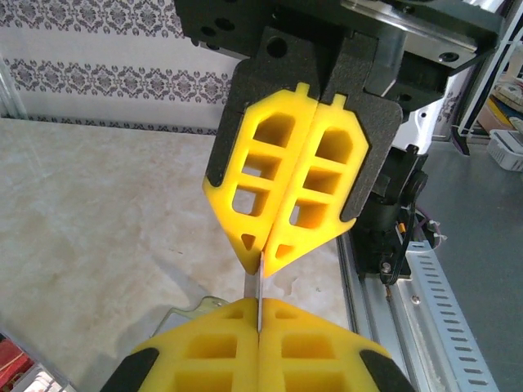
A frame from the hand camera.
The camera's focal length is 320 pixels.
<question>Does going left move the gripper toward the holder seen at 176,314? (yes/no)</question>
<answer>yes</answer>
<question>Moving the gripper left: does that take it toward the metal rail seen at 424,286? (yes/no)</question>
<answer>no</answer>
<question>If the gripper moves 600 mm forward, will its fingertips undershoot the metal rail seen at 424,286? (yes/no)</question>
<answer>no</answer>
